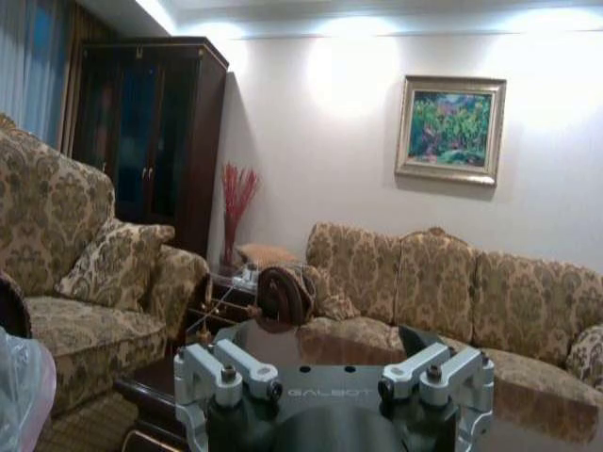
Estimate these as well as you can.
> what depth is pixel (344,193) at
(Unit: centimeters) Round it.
283
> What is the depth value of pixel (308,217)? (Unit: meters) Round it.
2.92
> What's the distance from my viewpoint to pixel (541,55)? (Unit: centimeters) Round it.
240
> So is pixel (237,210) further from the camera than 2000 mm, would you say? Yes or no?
yes
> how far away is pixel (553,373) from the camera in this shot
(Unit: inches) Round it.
65
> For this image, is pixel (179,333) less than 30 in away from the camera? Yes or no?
no
